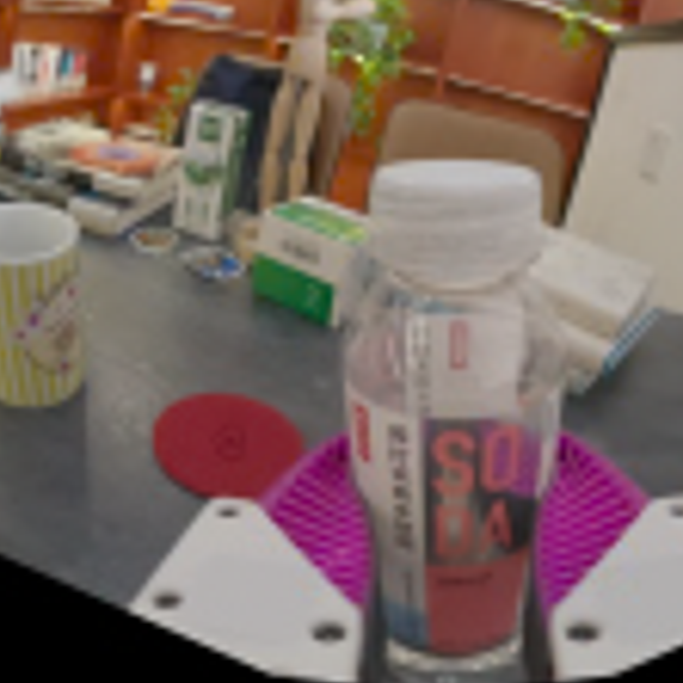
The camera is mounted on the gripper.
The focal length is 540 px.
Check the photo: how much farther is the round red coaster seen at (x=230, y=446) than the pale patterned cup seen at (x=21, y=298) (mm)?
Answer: 57
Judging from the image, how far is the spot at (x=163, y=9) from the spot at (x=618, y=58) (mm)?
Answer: 2098
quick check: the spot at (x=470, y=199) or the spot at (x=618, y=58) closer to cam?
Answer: spot at (x=470, y=199)
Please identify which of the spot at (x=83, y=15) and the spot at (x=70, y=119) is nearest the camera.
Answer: spot at (x=83, y=15)
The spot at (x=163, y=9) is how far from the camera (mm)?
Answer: 2116
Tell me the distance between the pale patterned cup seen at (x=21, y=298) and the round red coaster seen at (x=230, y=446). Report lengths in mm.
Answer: 137
